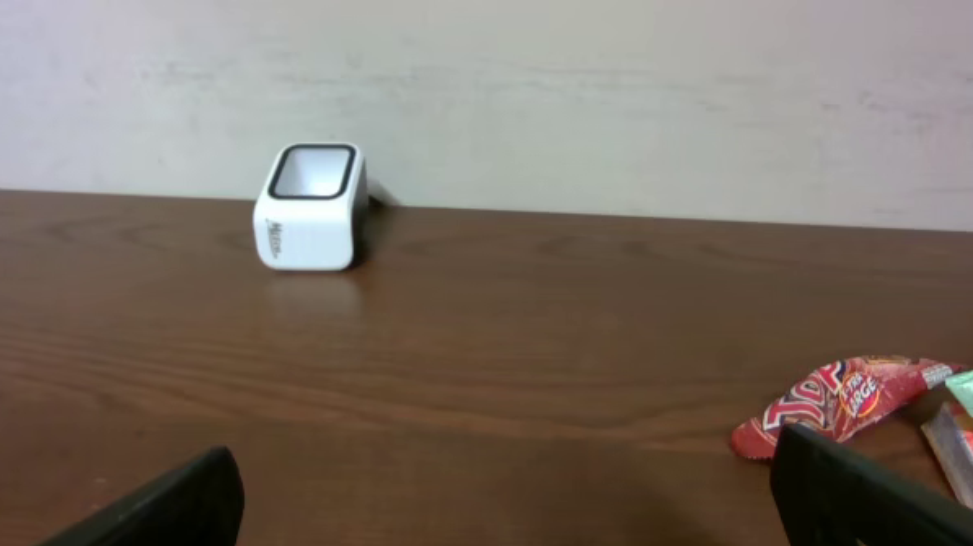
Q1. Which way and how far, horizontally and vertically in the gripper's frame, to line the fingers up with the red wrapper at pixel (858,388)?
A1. 22.4 centimeters to the right, 11.7 centimeters down

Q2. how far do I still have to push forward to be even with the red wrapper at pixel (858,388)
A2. Approximately 19.9 centimeters

